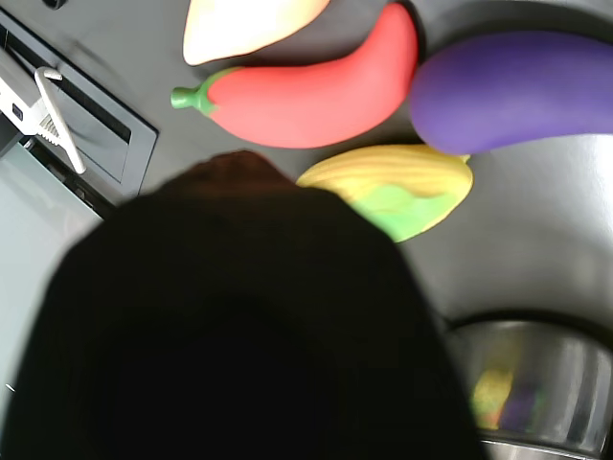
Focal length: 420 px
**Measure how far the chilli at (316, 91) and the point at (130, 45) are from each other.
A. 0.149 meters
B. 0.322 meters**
A.

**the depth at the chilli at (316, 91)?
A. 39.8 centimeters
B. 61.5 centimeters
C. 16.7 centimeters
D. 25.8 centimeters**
C.

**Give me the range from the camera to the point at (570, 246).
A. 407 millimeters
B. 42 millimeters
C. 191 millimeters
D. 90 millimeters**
C.

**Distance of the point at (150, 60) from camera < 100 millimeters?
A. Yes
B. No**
B.

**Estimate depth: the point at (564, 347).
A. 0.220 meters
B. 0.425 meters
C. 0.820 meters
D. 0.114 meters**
A.

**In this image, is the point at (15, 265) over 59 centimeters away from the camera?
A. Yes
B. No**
B.

